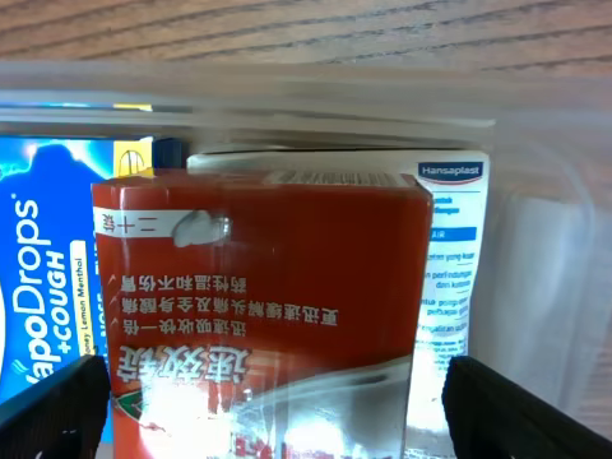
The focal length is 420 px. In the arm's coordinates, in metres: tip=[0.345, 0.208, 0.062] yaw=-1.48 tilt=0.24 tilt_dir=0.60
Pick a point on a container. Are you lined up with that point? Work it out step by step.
Container: pixel (575, 318)
Where the gripper would land: (269, 379)
Offset right in the image ≈ 0.105 m
Offset up in the image ≈ -0.011 m, after correcting for the viewing angle (in raw pixels, the point is above the landing spot)
Image right, in the arm's axes = (cos(yaw), sin(yaw)) = (cos(-1.48), sin(-1.48)) = (0.091, -0.996)
Image up, in the arm's axes = (-sin(yaw), cos(yaw)) = (0.996, 0.091)
Move = offset right * image right + offset up * image up = 0.105 * (0.091, -0.996) + (-0.011) * (0.996, 0.091) = (-0.001, -0.106) m
Goal = tip + move = (0.345, 0.208) + (-0.001, -0.106) = (0.344, 0.102) m
Distance to move = sqrt((-0.001)^2 + (-0.106)^2) = 0.106 m
Lined up (within 0.02 m)? 0.106 >= 0.02, so no
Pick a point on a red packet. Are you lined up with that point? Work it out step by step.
Red packet: pixel (262, 265)
Where the gripper would land: (269, 379)
Offset right in the image ≈ 0.000 m
Offset up in the image ≈ 0.030 m
Image right, in the arm's axes = (cos(yaw), sin(yaw)) = (cos(-1.48), sin(-1.48)) = (0.091, -0.996)
Image up, in the arm's axes = (-sin(yaw), cos(yaw)) = (0.996, 0.091)
Move = offset right * image right + offset up * image up = 0.000 * (0.091, -0.996) + 0.030 * (0.996, 0.091) = (0.030, 0.003) m
Goal = tip + move = (0.345, 0.208) + (0.030, 0.003) = (0.375, 0.211) m
Distance to move = sqrt(0.030^2 + 0.003^2) = 0.030 m
Lined up (within 0.02 m)? 0.030 >= 0.02, so no
